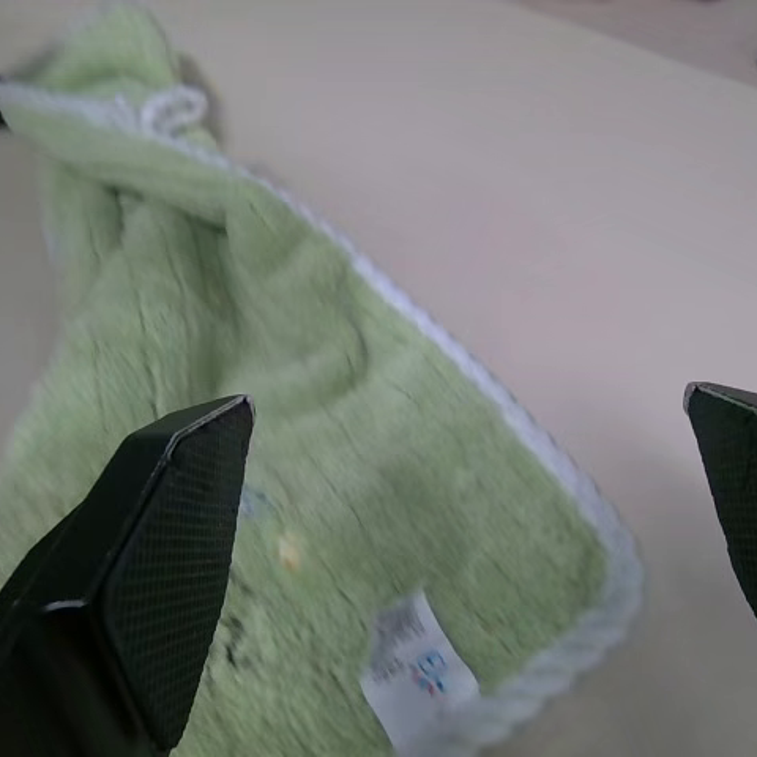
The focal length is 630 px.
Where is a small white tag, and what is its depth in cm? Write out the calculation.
Location: (415, 678)
Endpoints: (376, 618), (438, 718)
Size in pixels = √((438 - 376)² + (718 - 618)²) = 118 px
Real size ≈ 2.6 cm
Distance = focal length × real size / size in pixels = 630 × 2.6 / 118 = 13.9 cm
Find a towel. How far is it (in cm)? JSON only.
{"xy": [402, 480], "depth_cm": 17.5}
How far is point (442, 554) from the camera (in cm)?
16.0
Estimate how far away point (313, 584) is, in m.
0.16
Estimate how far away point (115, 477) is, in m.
0.07
